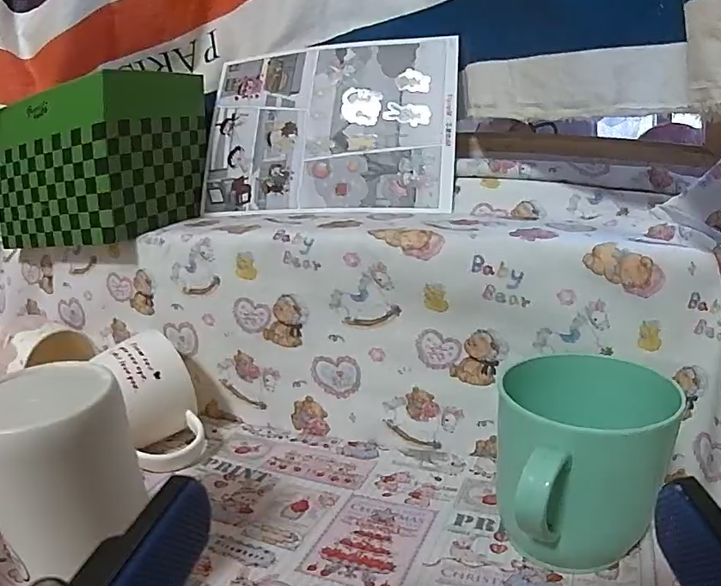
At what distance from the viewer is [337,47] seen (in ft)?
1.435

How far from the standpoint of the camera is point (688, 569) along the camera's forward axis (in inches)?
2.98

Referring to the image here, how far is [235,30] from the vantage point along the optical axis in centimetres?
46.7

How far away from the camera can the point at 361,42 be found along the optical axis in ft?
1.417

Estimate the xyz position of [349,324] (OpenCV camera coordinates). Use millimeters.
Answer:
(-7, 20, 343)

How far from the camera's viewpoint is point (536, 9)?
11.89 inches

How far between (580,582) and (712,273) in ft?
0.612

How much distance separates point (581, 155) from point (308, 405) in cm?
28.8

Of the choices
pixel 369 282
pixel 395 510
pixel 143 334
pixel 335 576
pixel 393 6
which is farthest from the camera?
pixel 393 6

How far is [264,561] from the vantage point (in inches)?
9.60

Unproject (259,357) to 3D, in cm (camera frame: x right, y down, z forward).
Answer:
(-7.3, 4.5, 37.4)

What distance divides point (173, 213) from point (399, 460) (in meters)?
0.275

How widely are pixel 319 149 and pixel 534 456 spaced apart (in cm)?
31.6

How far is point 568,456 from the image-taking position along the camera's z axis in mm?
194

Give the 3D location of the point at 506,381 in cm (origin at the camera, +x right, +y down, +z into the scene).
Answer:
(7.1, 4.4, 25.0)

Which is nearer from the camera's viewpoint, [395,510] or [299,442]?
[395,510]

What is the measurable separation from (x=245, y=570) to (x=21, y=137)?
39.0 centimetres

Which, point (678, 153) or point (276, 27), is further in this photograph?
point (276, 27)

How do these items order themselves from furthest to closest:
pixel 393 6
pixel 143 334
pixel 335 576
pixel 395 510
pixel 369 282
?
pixel 393 6
pixel 143 334
pixel 369 282
pixel 395 510
pixel 335 576

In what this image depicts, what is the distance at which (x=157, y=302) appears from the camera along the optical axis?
394 millimetres

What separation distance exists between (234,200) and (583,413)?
13.16 inches

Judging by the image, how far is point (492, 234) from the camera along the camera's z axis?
1.000 feet

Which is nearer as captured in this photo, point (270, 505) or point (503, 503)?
point (503, 503)
